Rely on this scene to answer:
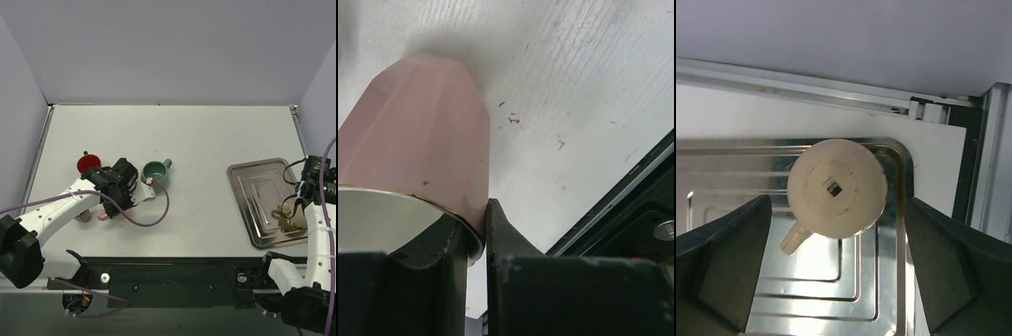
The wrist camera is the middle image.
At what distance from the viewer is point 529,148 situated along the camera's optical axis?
0.736ft

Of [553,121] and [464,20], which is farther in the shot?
[553,121]

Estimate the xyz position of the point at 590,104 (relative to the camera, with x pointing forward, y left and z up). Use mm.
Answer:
(198, -59, 44)

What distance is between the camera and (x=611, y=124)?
0.207 m

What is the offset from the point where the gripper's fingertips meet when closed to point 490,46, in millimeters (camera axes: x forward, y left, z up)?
(26, -5, 96)

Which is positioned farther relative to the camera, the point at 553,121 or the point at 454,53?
the point at 553,121

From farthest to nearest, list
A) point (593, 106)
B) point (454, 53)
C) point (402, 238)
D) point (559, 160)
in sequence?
1. point (559, 160)
2. point (593, 106)
3. point (454, 53)
4. point (402, 238)

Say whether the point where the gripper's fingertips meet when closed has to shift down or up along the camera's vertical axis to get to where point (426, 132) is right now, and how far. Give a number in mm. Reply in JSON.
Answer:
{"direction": "up", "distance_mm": 33}

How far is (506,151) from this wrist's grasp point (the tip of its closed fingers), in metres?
0.086

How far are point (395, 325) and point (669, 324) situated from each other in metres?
0.039

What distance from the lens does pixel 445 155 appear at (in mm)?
109

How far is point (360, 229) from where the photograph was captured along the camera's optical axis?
0.144 m

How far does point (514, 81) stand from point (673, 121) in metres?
0.117

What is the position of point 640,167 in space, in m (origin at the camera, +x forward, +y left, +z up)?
(0.235, -0.111, 0.001)

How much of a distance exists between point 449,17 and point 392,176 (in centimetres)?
11.9

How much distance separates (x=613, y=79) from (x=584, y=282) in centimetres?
18.0

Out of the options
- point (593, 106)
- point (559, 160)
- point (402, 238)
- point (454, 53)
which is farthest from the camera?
point (559, 160)

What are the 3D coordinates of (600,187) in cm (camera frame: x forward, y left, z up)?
(24.8, -8.3, -1.8)

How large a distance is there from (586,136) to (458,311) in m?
0.159

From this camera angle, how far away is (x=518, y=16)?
0.163 metres

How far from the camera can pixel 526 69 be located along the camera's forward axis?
0.601 ft

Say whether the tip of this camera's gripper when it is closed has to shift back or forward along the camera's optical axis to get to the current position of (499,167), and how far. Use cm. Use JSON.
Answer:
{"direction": "forward", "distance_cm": 9.0}

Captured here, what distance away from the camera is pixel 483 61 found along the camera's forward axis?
18.1 cm

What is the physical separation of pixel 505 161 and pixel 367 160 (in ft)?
0.483

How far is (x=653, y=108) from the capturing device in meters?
0.198

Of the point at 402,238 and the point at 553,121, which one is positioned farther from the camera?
the point at 553,121

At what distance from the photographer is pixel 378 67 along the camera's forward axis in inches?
7.27
